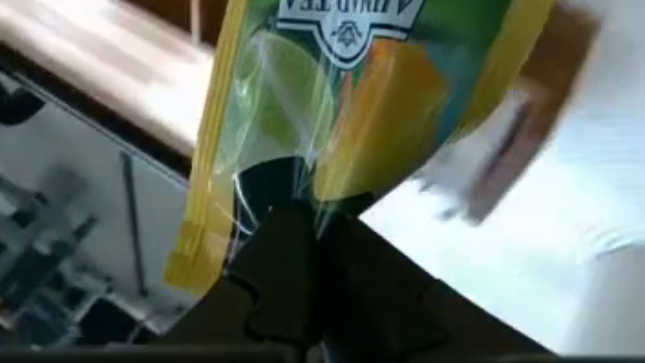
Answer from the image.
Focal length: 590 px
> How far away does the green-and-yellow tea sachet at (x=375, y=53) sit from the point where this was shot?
Estimated at 9.8 cm.
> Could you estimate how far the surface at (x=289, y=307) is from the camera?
Depth: 6.8 cm.
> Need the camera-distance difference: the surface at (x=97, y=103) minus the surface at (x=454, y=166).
Something like 27.5 cm.
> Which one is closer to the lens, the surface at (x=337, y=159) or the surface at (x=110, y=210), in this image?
The surface at (x=337, y=159) is nearer the lens.
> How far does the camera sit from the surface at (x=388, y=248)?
It's about 8.7 cm away.
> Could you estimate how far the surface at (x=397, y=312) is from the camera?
6.9 cm, roughly.
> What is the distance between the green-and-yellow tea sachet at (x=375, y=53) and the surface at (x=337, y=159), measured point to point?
1.9 cm or so.
